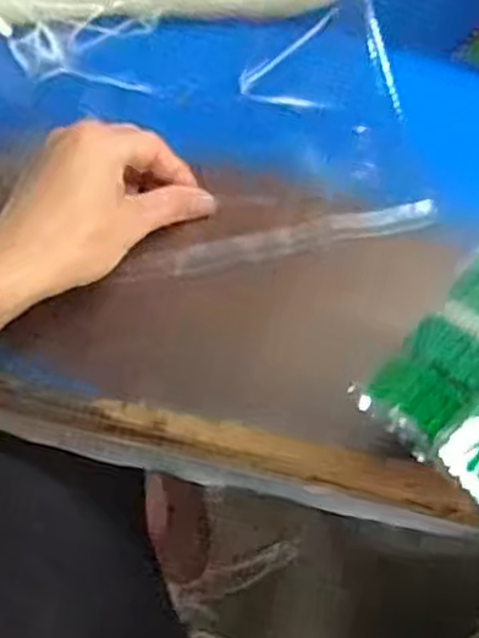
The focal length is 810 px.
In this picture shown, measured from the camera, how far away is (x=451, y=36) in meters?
0.553

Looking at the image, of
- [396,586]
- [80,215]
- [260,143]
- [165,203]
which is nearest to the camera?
[80,215]

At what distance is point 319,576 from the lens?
1.060 meters

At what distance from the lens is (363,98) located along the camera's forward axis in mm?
539

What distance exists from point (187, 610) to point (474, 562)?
37.8 centimetres

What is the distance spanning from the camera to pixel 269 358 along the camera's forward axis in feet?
1.503

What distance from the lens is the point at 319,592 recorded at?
1058 mm

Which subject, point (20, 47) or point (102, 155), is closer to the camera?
point (102, 155)

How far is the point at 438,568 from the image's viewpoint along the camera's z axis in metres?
1.015

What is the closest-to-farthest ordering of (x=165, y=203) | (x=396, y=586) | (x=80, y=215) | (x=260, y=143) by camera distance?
(x=80, y=215)
(x=165, y=203)
(x=260, y=143)
(x=396, y=586)

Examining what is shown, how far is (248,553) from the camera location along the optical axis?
42.30 inches

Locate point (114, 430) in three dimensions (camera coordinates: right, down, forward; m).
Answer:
(-0.068, 0.062, 0.449)

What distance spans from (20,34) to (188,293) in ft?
0.745

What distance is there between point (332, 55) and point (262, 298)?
0.614 feet

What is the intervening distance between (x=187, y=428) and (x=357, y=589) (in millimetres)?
701

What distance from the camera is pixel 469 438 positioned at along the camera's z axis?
12.42 inches

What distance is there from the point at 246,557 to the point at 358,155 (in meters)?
0.694

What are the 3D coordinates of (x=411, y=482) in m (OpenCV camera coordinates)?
(0.092, 0.088, 0.428)

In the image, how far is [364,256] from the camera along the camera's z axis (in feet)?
1.587

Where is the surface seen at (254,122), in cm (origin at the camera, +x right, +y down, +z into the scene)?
(1.1, -13.0, 54.3)

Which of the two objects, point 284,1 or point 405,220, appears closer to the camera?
point 405,220

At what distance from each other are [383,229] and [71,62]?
235 mm
